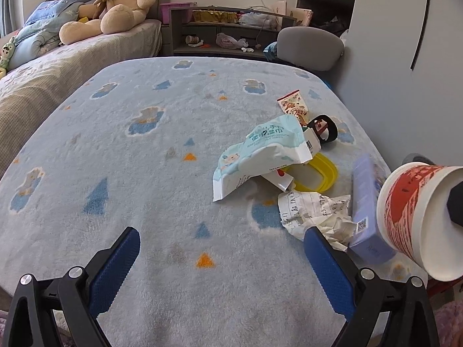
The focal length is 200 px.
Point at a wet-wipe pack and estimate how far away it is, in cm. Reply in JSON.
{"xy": [264, 154], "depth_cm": 18.1}
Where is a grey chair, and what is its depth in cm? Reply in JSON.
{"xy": [310, 48], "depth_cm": 76.3}
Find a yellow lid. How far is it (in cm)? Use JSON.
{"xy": [320, 174], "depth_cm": 24.7}
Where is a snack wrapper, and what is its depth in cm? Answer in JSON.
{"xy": [294, 106], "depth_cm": 32.7}
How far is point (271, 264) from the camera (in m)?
0.168
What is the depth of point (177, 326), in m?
0.127
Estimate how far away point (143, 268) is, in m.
0.156
